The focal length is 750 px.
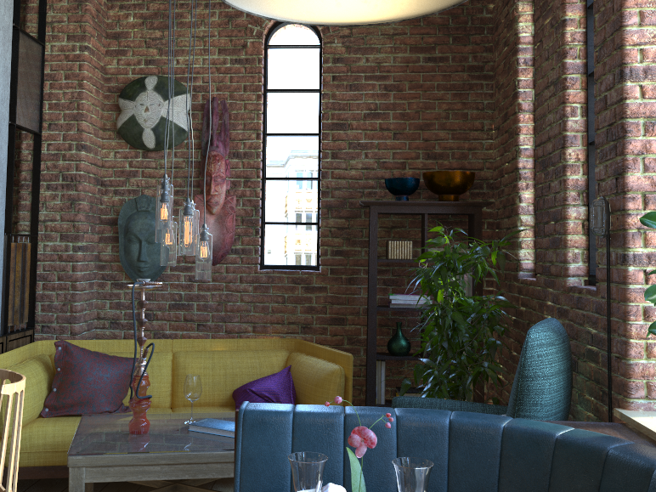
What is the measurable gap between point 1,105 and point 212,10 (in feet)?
6.23

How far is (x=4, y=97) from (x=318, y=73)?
2224mm

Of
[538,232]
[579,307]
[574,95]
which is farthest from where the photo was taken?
[538,232]

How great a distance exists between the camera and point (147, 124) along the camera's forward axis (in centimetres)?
497

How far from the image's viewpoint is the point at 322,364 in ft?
14.8

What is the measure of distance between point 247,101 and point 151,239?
3.77ft

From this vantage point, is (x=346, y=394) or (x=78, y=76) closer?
(x=346, y=394)

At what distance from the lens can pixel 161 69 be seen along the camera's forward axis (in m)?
5.11

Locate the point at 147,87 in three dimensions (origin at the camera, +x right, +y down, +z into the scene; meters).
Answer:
(-1.23, -1.07, 4.97)

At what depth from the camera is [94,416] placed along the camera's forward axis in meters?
3.73

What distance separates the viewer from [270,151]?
17.1ft

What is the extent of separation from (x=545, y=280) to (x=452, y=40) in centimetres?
204

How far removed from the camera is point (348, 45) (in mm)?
5078

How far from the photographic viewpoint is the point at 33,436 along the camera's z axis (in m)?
3.94

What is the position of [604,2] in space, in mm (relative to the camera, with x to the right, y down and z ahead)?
(1052, -930, 2894)

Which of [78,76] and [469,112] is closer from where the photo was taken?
[78,76]

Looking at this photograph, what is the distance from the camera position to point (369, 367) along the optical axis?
472 centimetres

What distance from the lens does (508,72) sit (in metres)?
4.57

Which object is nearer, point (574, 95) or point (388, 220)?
point (574, 95)

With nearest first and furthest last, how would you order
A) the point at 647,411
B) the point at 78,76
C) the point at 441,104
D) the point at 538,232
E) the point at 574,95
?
the point at 647,411 < the point at 574,95 < the point at 538,232 < the point at 78,76 < the point at 441,104

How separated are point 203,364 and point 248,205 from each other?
111 centimetres

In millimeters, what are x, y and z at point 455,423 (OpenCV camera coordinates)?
(409, 572, 2499)

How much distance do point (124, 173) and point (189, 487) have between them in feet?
7.90
